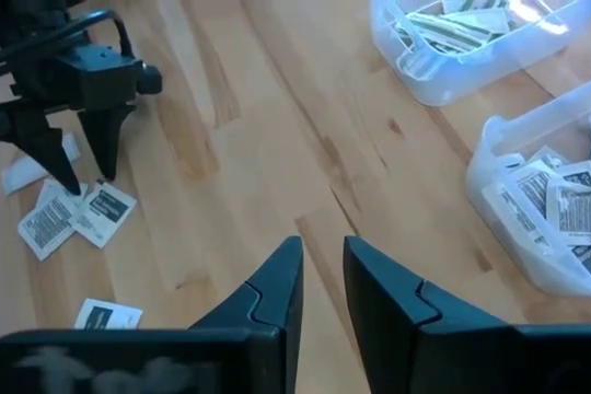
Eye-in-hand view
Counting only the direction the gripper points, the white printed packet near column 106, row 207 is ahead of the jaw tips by 23.1 cm.
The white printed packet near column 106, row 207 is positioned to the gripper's left.
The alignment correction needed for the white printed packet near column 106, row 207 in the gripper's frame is 20.0 cm left and 8.2 cm down.
